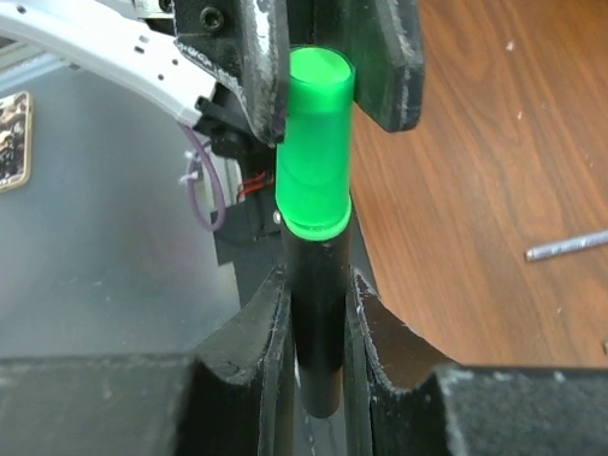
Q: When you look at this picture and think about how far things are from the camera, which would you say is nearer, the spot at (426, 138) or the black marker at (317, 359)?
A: The black marker at (317, 359)
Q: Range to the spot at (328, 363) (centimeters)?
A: 12.9 cm
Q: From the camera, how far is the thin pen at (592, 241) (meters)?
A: 0.422 m
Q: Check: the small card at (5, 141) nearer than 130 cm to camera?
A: Yes
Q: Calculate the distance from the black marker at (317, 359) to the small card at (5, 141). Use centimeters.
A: 72.0 cm
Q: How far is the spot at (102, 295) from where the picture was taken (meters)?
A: 0.570 m
